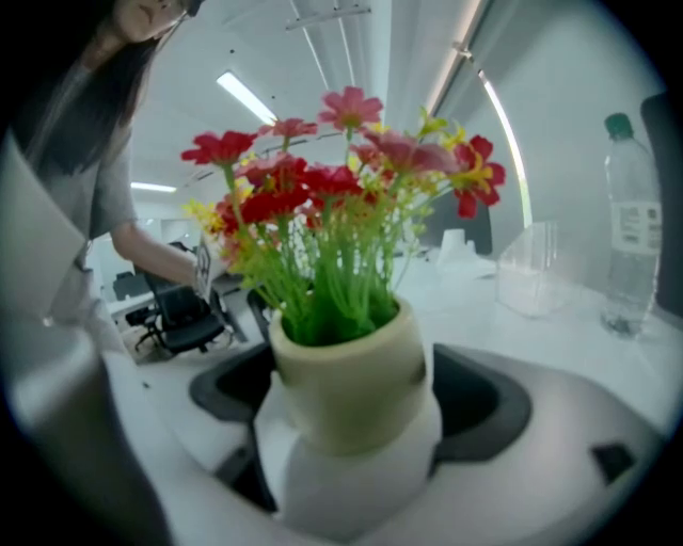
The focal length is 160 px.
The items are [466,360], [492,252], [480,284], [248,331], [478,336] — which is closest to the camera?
[466,360]

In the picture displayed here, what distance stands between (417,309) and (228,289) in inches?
9.86

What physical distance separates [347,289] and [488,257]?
54.0 centimetres

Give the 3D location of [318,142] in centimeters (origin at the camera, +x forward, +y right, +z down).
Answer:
(298.1, -57.8, -277.7)

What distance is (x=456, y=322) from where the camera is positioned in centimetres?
17.6

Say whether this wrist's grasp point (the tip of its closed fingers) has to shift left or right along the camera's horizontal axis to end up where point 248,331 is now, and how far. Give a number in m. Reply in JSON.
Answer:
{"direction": "left", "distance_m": 0.073}

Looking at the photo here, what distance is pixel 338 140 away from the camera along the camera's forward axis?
9.567 feet

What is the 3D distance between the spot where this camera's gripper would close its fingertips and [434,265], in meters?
0.48

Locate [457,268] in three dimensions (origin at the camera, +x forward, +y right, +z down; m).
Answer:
(0.393, 0.311, -0.002)

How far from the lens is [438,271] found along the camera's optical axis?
41.0 cm

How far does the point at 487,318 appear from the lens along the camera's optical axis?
6.34 inches

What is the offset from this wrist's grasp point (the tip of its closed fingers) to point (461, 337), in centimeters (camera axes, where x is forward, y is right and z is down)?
(4.0, 13.5, 2.3)

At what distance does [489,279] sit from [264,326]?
15.73 inches

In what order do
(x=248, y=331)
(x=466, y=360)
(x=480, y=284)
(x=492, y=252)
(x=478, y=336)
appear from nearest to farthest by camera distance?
1. (x=466, y=360)
2. (x=248, y=331)
3. (x=478, y=336)
4. (x=480, y=284)
5. (x=492, y=252)

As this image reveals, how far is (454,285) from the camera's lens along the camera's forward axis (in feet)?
0.96

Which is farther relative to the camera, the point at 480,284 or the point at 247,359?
the point at 480,284

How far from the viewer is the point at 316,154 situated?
3.03 metres

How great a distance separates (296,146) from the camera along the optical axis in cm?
305.7

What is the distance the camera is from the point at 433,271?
0.42 m

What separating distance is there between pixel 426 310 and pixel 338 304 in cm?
18.9

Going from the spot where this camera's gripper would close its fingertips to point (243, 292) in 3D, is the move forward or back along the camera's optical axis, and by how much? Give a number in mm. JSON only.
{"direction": "forward", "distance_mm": 37}

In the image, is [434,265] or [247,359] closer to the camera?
[247,359]

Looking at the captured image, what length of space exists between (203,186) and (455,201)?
19.411 feet

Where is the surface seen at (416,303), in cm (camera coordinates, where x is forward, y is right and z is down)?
(25.6, 12.1, 5.9)

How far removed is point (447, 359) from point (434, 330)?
0.11 meters

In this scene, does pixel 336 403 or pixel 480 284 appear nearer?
pixel 336 403

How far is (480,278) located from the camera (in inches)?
11.44
